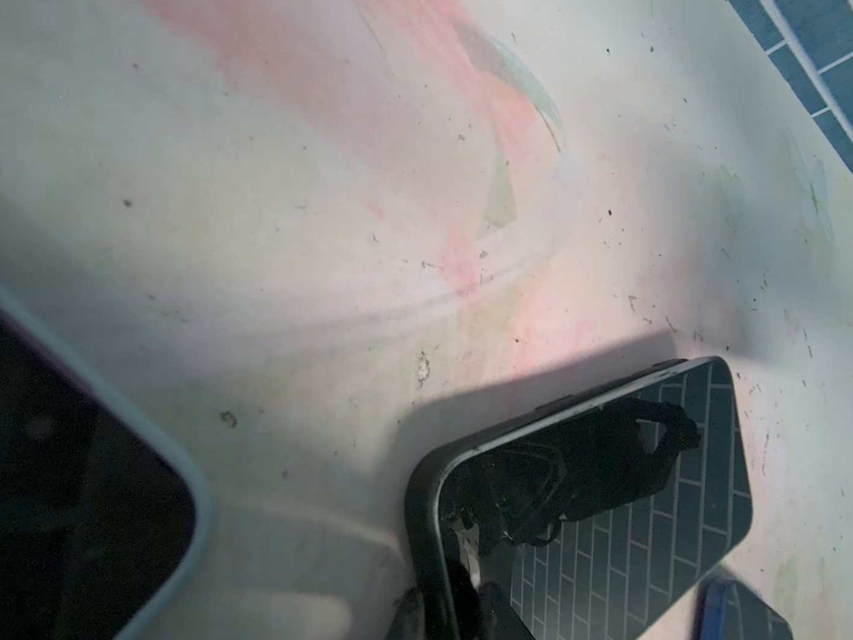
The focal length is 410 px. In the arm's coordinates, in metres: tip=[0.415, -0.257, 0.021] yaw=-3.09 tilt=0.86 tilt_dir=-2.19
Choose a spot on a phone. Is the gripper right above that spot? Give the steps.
Phone: pixel (576, 513)
Spot straight below the gripper: (445, 604)
Offset right in the image ≈ 0.042 m
Offset up in the image ≈ 0.016 m
Image right, in the arm's axes = (cos(yaw), sin(yaw)) = (cos(-3.09), sin(-3.09)) = (-0.999, -0.052)
Image up, in the arm's axes = (-sin(yaw), cos(yaw)) = (0.052, -0.999)
Move = offset right · image right + offset up · image up = 0.042 · (-0.999, -0.052) + 0.016 · (0.052, -0.999) = (-0.041, -0.018) m
Goal = tip + move = (0.415, -0.257) + (-0.041, -0.018) = (0.374, -0.275) m
Length of the move = √((-0.041)² + (-0.018)²) = 0.045 m
Lined up (within 0.02 m)? 0.045 ≥ 0.02, so no
